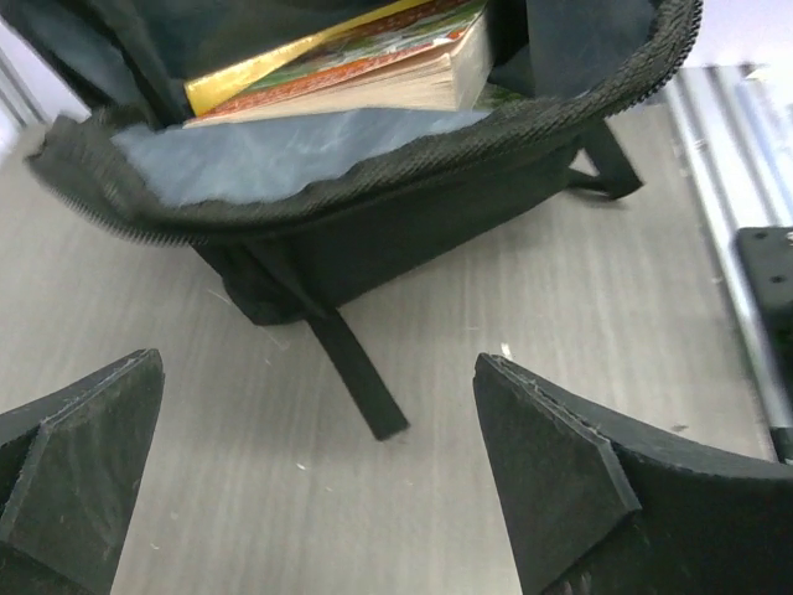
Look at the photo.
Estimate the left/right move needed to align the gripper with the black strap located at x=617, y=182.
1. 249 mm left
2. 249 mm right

2

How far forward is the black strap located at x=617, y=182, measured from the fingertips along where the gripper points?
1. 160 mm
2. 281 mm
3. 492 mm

2

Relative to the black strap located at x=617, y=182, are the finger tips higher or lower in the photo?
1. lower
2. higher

1

